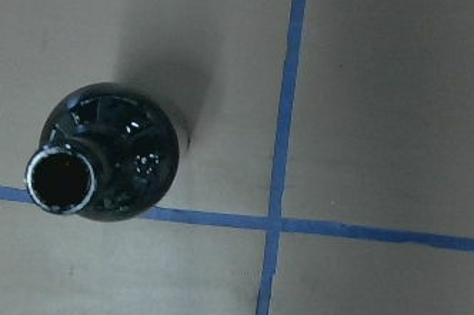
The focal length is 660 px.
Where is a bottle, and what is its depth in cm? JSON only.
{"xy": [106, 161], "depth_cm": 25.2}
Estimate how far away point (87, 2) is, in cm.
47.9
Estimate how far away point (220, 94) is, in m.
0.483
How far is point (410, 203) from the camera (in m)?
0.488
